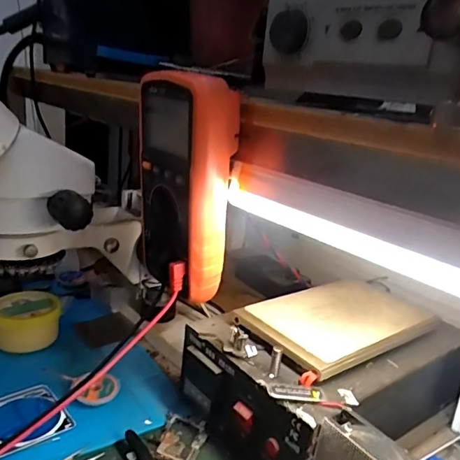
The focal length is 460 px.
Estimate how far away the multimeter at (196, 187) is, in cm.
38.6
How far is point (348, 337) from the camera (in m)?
0.457
